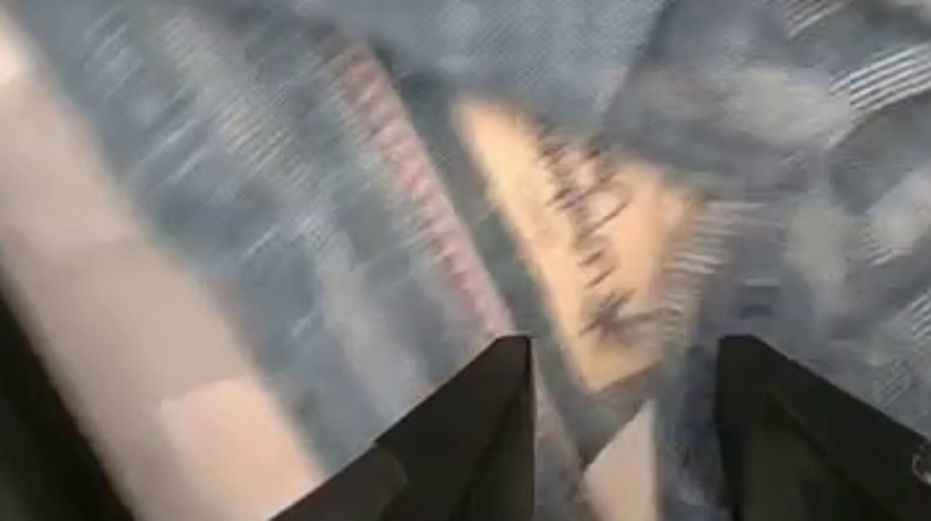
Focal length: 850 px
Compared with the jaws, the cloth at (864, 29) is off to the right.
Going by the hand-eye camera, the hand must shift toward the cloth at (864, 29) up.
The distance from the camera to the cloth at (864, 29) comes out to 9.9 centimetres.
